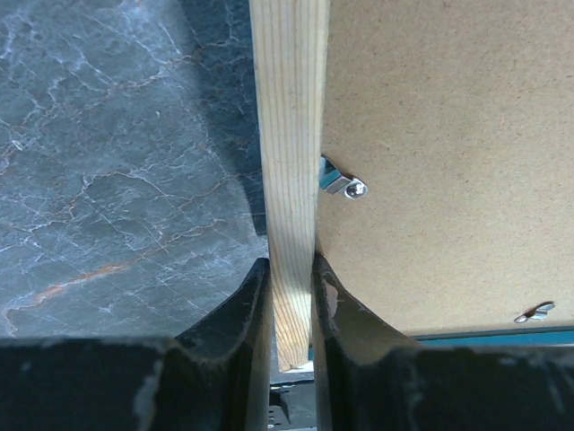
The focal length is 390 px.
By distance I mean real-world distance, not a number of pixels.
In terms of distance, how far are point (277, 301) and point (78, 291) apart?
3.59 inches

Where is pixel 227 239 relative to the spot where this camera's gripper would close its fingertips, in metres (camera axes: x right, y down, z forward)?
(-0.025, -0.010, 0.002)

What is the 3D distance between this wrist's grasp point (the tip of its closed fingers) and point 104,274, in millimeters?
81

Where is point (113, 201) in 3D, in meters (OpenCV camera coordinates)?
(-0.059, -0.005, 0.133)

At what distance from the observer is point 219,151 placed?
118 millimetres

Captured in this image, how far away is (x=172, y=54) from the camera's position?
95 millimetres

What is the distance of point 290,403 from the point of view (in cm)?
31.1

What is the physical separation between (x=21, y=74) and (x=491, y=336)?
0.240 m

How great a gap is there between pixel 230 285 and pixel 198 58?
10.7cm

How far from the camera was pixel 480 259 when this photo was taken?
0.515ft

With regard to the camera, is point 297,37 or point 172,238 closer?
point 297,37

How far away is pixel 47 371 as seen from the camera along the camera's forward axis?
3.3 centimetres

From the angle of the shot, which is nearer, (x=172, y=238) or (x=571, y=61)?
(x=571, y=61)

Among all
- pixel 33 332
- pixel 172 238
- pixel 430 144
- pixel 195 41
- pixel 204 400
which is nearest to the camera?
pixel 204 400

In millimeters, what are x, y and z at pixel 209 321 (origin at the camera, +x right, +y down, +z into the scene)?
(-17, 24, 88)

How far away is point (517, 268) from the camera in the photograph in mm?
164

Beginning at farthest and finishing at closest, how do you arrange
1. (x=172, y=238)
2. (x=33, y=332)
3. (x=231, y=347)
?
1. (x=33, y=332)
2. (x=172, y=238)
3. (x=231, y=347)

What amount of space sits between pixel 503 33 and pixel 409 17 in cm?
2.4

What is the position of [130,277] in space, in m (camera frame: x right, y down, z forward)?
(-0.067, 0.027, 0.168)

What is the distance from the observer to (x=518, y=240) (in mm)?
149

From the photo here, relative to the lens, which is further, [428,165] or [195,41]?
[428,165]

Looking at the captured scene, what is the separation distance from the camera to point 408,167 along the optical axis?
120mm

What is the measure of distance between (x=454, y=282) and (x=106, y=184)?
0.476 feet

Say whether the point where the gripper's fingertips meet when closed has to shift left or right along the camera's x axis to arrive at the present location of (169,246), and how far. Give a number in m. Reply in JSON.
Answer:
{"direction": "left", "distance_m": 0.048}

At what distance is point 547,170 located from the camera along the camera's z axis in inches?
4.83

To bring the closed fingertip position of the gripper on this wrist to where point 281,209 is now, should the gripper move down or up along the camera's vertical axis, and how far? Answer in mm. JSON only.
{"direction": "up", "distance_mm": 21}

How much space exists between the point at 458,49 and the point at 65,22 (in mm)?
92
